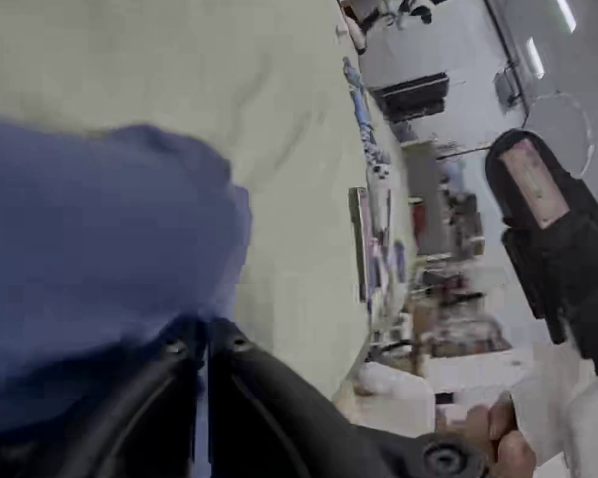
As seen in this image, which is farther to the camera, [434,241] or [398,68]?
[398,68]

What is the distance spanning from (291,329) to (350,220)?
237 mm

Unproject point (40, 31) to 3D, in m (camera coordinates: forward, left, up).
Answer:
(0.079, 0.088, 0.072)

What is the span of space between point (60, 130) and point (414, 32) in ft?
18.41

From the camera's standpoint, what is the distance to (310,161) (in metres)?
0.33

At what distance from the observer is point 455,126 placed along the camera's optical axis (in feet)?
18.27

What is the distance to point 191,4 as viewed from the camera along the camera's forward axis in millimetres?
168

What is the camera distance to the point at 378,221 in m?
0.61

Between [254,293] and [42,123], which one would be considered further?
[254,293]

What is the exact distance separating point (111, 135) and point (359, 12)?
4.47 m

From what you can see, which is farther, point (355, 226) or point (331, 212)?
point (355, 226)

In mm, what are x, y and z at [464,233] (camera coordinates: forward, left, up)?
(5671, -2889, -14)

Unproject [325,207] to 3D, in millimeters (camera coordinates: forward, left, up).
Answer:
(360, -28, 32)

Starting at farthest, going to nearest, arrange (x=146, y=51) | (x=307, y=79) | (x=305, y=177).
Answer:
1. (x=307, y=79)
2. (x=305, y=177)
3. (x=146, y=51)

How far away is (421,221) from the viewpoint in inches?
138.23

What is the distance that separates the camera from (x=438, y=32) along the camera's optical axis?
4611 mm

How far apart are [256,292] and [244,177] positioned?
71 mm

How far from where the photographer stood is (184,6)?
0.16 meters

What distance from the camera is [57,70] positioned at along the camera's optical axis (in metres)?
0.09

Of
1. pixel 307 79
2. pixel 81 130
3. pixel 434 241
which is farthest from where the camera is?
pixel 434 241

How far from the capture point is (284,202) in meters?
0.26

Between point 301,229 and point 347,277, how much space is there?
16.0 centimetres

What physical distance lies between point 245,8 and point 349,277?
32.2 cm
